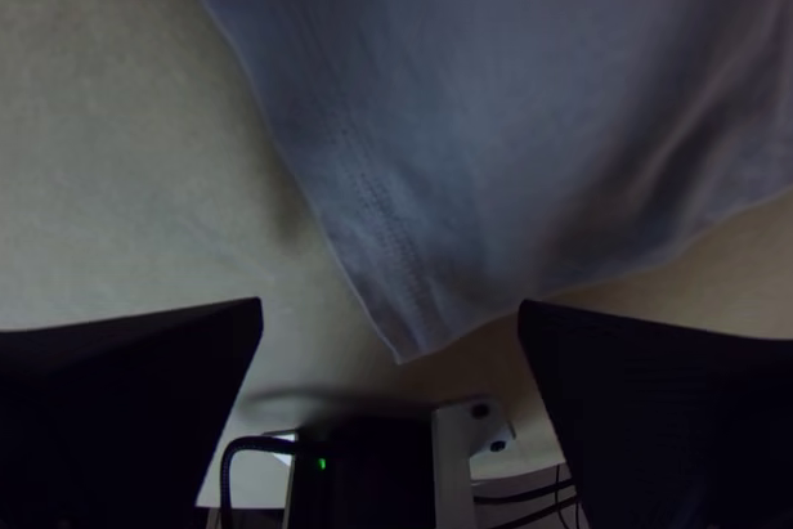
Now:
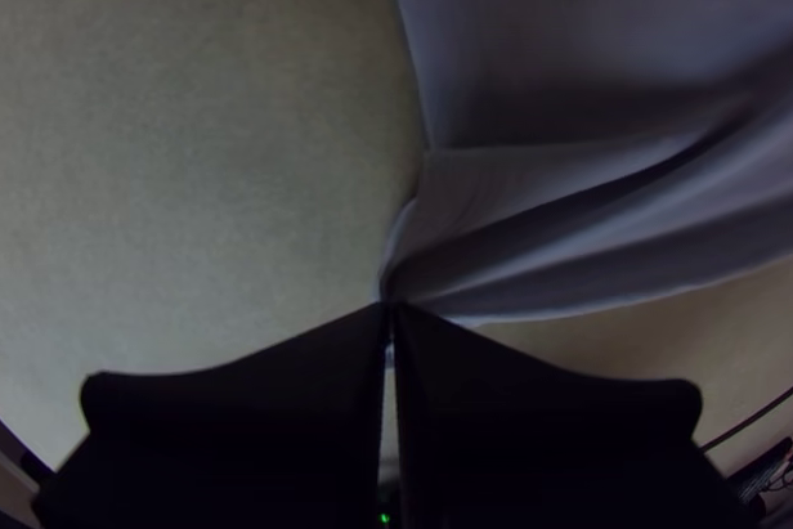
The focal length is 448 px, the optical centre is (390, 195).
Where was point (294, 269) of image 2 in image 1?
[108, 149]
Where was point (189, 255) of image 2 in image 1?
[28, 152]
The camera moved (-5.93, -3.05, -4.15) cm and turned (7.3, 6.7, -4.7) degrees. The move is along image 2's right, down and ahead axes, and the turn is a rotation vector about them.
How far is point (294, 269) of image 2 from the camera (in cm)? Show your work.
In image 1: (108, 149)
Lens distortion: too large to triangulate
Estimated depth ≈ 13.9 cm
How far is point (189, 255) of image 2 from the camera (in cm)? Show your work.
In image 1: (28, 152)
Lens distortion: too large to triangulate
Estimated depth ≈ 13.5 cm
